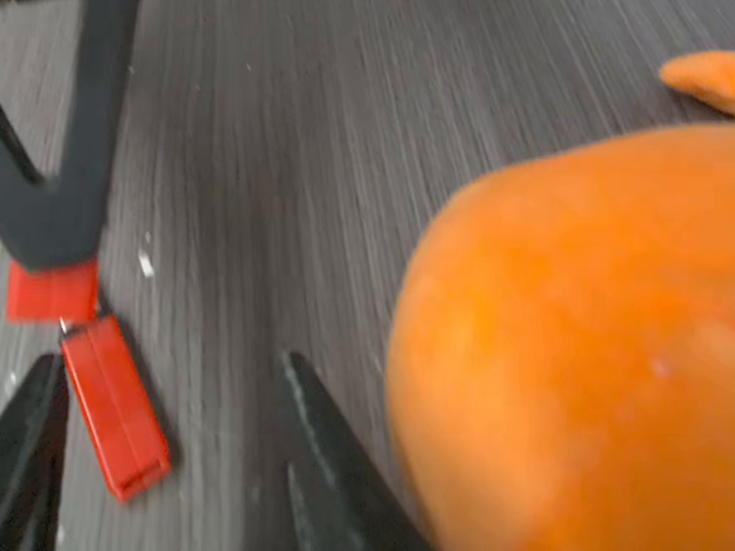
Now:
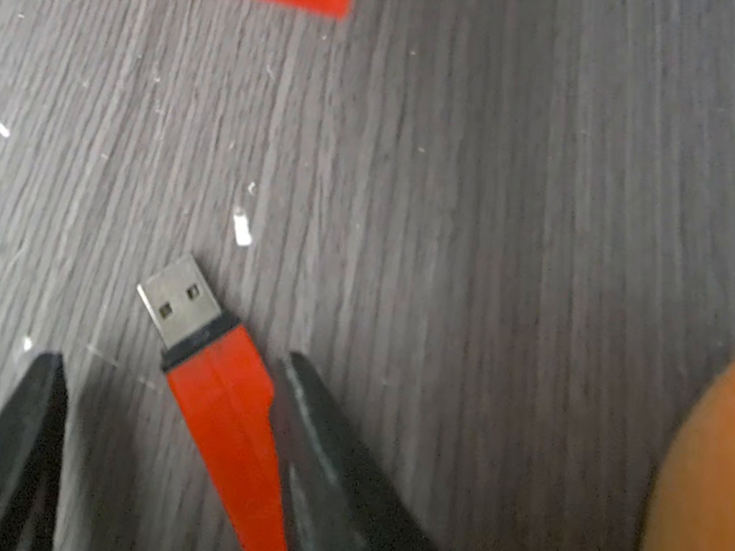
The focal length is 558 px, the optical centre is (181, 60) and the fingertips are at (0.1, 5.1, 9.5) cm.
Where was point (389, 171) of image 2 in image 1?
[236, 202]
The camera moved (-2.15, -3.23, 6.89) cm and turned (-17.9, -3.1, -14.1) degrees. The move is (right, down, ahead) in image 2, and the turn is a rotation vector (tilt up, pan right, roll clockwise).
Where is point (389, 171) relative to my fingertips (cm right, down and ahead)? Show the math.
In image 1: (236, 202)
Lens distortion: small
Corrected for the turn = (236, 202) rotated by (17.9, 3.1, 14.1) degrees = (250, 39)
Parallax in x = 250 − 389 = -139 px
Pixels from centre = 250 − 181 = 69 px
Depth = (focal length × move right − pixels from centre × move ahead) ÷ parallax = (558 × (-2.15) − 69 × 6.89) ÷ (-139) = (-1199.7 − 475.41) ÷ (-139) = -1675.11 ÷ (-139) = 12.1 cm
Right of the camera = (x − centre x) × depth ÷ focal length = (389 − 181) × 12.1 ÷ 558 = 4.5 cm
Down from the camera = (y − centre y) × depth ÷ focal length = (171 − 60) × 12.1 ÷ 558 = 2.4 cm
Offset = (right, down, depth) − fingertips = (4.5, 2.4, 12.1) − (0.1, 5.1, 9.5) = (4.4, -2.7, 2.6) cm
Between the fingers? no
